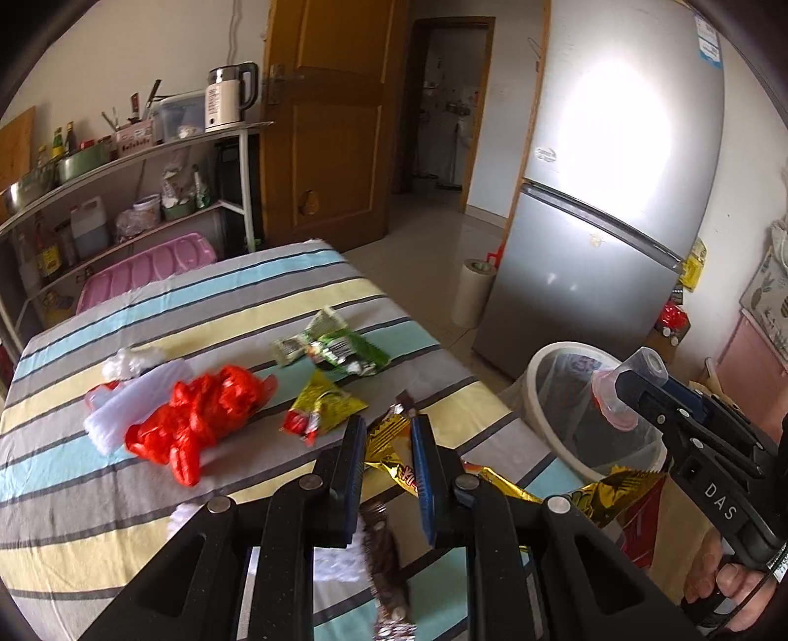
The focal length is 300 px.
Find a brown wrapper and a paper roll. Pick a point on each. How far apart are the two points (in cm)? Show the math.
Brown wrapper: pixel (389, 567), depth: about 14.0 cm
Paper roll: pixel (473, 291), depth: about 107.5 cm
Offset across the image: about 44.5 cm
Depth offset = 107.5 - 14.0 = 93.5 cm
Distance = sqrt(offset across the image^2 + depth offset^2) = sqrt(44.5^2 + 93.5^2) = 103.5 cm
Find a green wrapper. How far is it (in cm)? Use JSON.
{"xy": [340, 345], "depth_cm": 23.0}
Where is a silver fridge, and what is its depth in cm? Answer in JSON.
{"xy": [616, 222], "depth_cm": 53.1}
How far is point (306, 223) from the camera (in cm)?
130.4
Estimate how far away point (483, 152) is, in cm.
209.3
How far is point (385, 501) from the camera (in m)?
0.18
